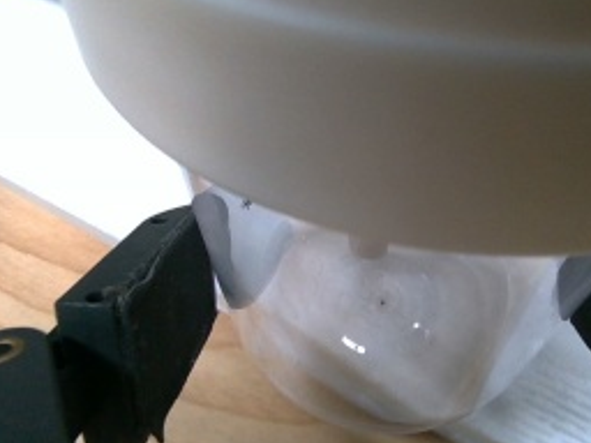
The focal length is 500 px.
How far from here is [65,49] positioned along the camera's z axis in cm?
20.4

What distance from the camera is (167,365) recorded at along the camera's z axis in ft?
0.260

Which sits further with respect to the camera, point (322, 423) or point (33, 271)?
point (33, 271)

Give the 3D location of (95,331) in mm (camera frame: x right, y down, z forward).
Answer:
(-26, 14, 69)

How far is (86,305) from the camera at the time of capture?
6.8 centimetres

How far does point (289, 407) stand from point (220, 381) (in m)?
0.020

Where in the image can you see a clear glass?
[384, 335]

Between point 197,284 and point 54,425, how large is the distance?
0.127ft

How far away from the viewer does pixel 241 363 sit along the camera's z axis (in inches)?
5.49

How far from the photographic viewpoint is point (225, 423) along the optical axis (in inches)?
5.14

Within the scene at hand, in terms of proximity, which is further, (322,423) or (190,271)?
(322,423)

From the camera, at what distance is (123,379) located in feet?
0.231

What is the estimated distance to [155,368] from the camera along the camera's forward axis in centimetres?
7.6

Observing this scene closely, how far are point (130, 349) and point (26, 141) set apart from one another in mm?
130

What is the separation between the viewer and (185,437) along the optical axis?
0.425ft

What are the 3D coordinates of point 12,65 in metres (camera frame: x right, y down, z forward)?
(-0.105, -0.058, 0.199)

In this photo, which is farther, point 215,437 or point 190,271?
point 215,437
